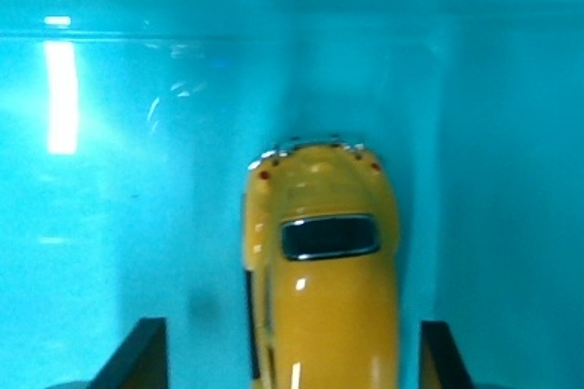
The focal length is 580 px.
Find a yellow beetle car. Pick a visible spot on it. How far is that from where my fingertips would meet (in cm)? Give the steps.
Where the fingertips would meet: at (293, 345), depth ~ 16.4 cm
Yellow beetle car: at (320, 238), depth ~ 15.3 cm
Ahead = object depth - fingertip depth = 15.3 - 16.4 = -1.1 cm
Right of the fingertips ~ 0.8 cm
Down from the fingertips ~ -3.3 cm
Total distance = sqrt(ahead**2 + right**2 + down**2) = sqrt((-1.1)**2 + 0.8**2 + (-3.3)**2) = 3.6 cm
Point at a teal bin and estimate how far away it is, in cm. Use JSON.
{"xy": [60, 117], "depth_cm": 16.1}
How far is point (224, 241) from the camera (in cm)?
17.3
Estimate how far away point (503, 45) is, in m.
0.150
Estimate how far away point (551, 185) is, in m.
0.136
